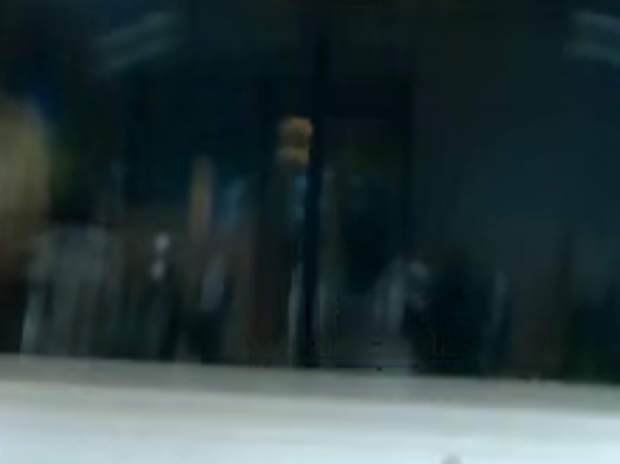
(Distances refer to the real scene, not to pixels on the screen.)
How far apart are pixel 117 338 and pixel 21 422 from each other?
109 millimetres

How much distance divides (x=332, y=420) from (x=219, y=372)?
115 mm

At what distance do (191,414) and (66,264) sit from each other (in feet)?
0.622

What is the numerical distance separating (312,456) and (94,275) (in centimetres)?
25.5

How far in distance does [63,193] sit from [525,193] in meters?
0.402

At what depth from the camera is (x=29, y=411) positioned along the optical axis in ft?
2.454

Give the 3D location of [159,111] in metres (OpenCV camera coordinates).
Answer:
(-0.133, -0.107, 0.808)

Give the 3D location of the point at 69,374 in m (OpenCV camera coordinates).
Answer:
(-0.206, 0.121, 0.785)

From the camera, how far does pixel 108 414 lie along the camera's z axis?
739 millimetres

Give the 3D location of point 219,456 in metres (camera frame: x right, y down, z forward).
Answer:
(-0.071, 0.174, 0.723)

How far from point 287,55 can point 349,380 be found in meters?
0.281

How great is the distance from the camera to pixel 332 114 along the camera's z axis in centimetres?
78.5

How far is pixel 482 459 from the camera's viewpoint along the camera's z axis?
69.5 centimetres

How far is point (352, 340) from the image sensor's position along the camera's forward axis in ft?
2.539

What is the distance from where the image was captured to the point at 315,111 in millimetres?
787

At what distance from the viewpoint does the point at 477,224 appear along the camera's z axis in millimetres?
762

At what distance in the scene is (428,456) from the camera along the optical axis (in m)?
0.700

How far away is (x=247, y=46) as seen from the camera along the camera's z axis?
0.796 m
